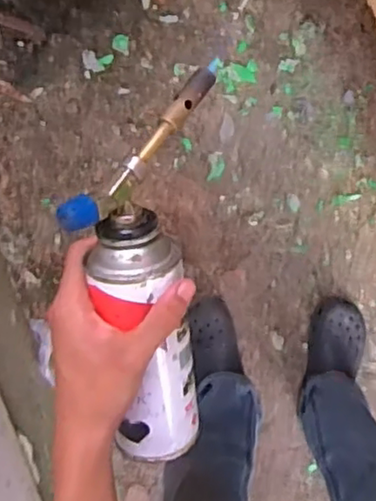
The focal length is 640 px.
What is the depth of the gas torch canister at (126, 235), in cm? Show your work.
Endpoints: (198, 69), (175, 459)
True size ≈ 26.6 cm
Size in pixels = √((198 − 175)² + (459 − 69)²) = 391 px
Depth = focal length × true size / size in pixels = 640 × 26.6 / 391 = 43.5 cm
